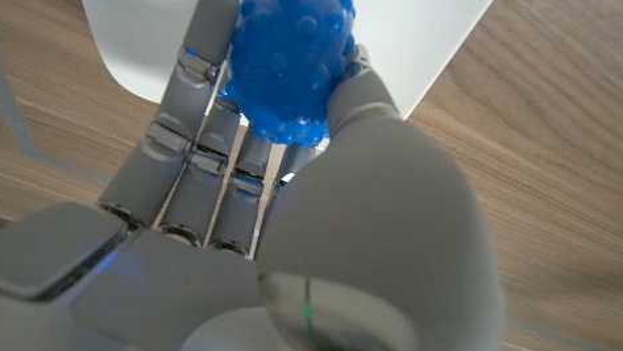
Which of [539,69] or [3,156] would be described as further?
[3,156]

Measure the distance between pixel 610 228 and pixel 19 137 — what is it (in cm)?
60.2

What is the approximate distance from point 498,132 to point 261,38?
0.660 feet

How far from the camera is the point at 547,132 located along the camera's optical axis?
228mm

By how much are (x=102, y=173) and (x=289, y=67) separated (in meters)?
0.32

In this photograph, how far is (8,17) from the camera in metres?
0.18

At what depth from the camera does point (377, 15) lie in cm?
16.1

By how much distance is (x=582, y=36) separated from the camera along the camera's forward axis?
17.8 cm

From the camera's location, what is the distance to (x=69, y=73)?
216mm

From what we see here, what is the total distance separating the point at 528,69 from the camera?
19.3 centimetres

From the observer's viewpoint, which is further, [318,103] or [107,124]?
[107,124]

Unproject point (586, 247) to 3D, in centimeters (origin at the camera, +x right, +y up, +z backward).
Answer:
(28.6, -7.0, -33.8)

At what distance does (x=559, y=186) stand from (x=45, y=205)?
616 millimetres

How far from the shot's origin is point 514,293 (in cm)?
44.6

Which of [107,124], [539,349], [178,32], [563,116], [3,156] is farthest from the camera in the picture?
[539,349]

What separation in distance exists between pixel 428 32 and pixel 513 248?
0.948 feet

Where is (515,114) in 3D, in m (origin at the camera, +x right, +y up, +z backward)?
(0.139, 0.039, -0.219)

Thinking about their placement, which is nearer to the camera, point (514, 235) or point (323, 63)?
point (323, 63)

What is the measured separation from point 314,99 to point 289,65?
14 millimetres

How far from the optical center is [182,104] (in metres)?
0.10

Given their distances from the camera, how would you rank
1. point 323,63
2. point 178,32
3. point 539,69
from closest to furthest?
point 323,63
point 178,32
point 539,69

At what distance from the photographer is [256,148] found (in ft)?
0.42

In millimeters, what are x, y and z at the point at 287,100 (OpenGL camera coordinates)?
(-9, 25, -108)
